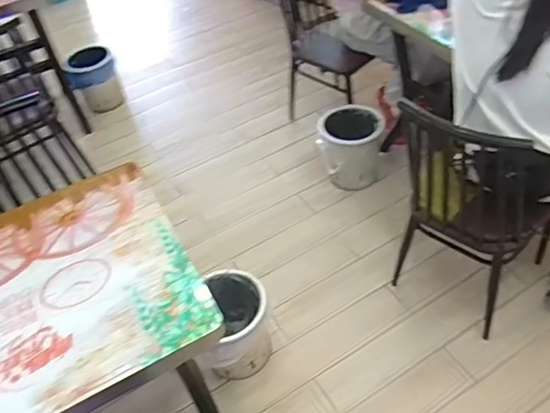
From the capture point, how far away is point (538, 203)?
1.603 m

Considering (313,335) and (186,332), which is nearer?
(186,332)

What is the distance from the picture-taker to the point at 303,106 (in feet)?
8.787

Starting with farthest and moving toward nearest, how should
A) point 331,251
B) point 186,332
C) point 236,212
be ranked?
point 236,212, point 331,251, point 186,332

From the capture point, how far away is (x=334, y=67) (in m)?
2.461

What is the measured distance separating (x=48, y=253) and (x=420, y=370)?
120.4 cm

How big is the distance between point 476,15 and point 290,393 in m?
1.253

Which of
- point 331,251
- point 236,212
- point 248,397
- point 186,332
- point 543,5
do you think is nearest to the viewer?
point 186,332

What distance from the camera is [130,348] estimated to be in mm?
1056

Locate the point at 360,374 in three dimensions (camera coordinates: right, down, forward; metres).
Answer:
(0.290, 0.568, 1.823)

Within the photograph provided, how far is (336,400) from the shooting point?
176.2cm

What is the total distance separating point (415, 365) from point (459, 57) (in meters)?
1.007

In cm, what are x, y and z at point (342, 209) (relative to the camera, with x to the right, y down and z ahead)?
(29.4, 1.2, 234.3)

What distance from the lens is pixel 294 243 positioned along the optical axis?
7.592 feet

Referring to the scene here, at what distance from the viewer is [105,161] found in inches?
106.50

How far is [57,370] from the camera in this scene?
1041 millimetres

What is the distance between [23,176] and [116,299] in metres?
0.794

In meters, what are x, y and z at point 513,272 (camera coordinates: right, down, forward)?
(0.892, 0.246, 1.982)

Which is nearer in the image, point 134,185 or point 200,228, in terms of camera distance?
point 134,185

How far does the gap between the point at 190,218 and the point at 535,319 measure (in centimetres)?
150.4

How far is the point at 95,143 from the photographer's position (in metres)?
2.732

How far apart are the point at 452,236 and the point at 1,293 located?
3.938 feet

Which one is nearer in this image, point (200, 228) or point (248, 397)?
point (248, 397)
